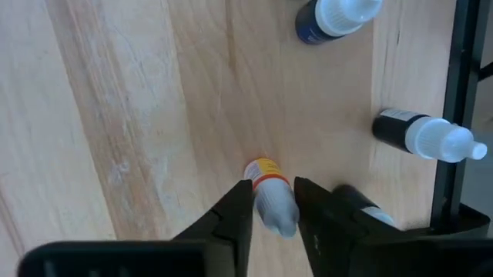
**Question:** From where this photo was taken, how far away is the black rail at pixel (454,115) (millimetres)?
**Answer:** Roughly 139 millimetres from the viewpoint.

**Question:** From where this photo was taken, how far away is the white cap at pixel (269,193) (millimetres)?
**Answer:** Roughly 94 millimetres from the viewpoint.

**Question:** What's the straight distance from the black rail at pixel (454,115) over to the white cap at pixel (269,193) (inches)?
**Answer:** Just about 5 inches.

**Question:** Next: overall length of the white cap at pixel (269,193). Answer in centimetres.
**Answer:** It's about 2 centimetres long.

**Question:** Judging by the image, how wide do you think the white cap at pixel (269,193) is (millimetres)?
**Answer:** About 14 millimetres across.

